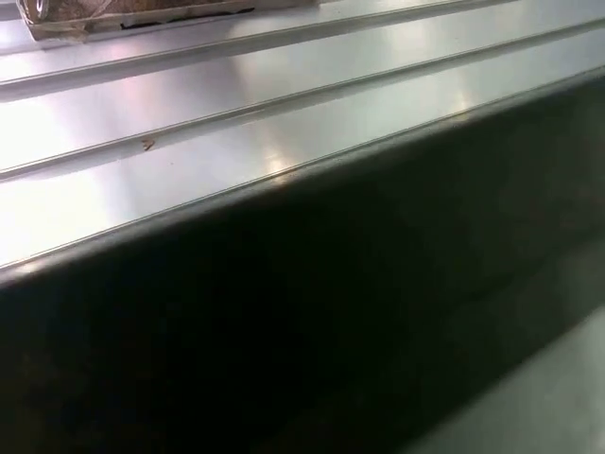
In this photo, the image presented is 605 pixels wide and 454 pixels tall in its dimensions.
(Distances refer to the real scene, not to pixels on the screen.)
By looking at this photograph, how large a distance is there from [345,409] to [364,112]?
161 millimetres

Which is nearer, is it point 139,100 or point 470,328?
point 470,328

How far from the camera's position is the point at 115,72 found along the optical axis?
184mm

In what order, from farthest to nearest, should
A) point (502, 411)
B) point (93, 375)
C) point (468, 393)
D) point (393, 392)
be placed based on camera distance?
point (502, 411)
point (468, 393)
point (393, 392)
point (93, 375)

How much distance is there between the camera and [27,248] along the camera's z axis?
0.504ft

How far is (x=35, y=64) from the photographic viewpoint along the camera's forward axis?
0.17 meters

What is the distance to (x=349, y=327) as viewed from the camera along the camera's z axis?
0.15 m

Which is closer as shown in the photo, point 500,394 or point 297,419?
point 297,419

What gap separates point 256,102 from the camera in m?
0.20

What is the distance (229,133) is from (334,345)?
0.394 feet

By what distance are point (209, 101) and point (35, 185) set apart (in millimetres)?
90

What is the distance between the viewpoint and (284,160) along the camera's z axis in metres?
0.20

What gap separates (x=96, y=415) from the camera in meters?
0.12

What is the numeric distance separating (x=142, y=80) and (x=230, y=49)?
5.1 cm

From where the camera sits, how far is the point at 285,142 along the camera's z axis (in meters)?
0.20

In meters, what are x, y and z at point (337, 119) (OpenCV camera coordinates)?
(0.021, -0.064, 0.217)

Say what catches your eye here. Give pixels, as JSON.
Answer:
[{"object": "dark band", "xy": [332, 312]}]

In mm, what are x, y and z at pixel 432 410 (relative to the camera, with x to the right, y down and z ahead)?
(57, 78, 161)
